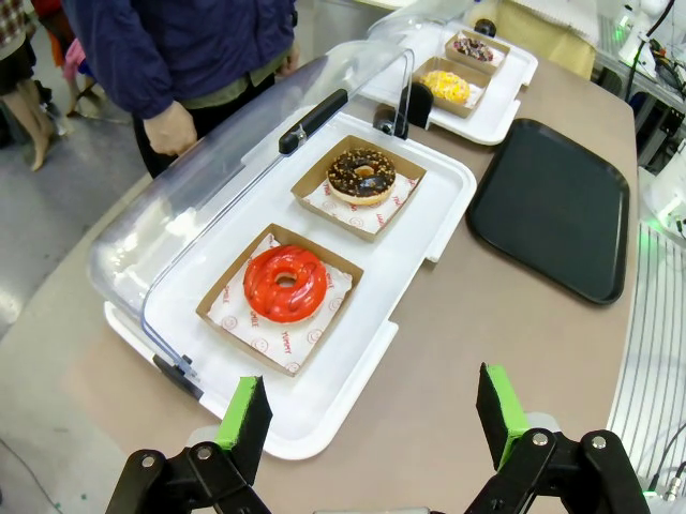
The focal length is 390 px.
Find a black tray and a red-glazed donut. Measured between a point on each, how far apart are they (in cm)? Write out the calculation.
Black tray: pixel (551, 203), depth ~ 55.8 cm
Red-glazed donut: pixel (282, 304), depth ~ 40.1 cm
Difference across the image ~ 42.0 cm
Depth difference = 55.8 - 40.1 = 15.7 cm
Total distance = sqrt(difference across the image**2 + depth difference**2) = sqrt(42.0**2 + 15.7**2) = 44.8 cm
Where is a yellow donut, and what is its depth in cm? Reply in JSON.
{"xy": [446, 86], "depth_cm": 63.0}
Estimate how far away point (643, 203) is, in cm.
77.9
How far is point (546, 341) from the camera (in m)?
0.44
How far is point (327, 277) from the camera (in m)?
0.43
